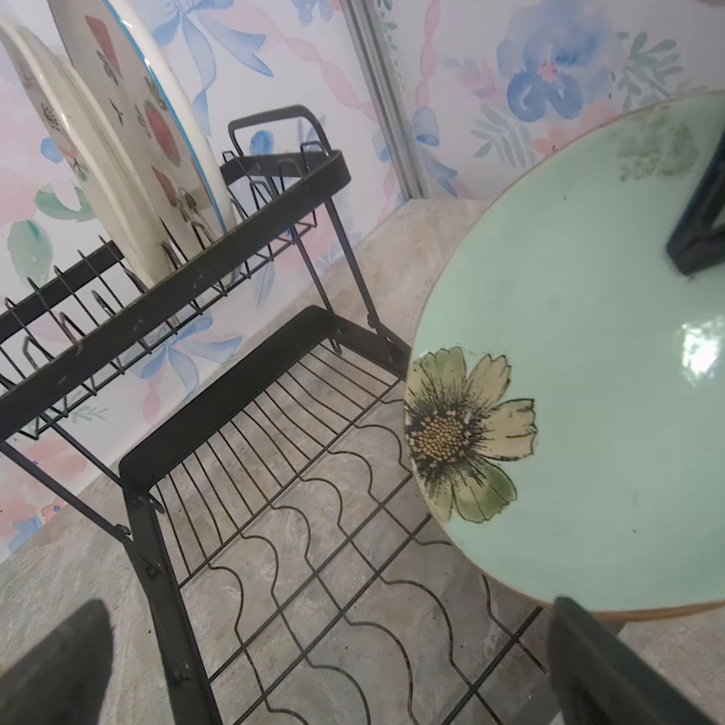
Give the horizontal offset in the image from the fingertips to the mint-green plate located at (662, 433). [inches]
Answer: It comes to 5.2 inches right.
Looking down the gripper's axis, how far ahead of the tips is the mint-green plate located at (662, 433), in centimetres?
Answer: The mint-green plate located at (662, 433): 8.1 centimetres.
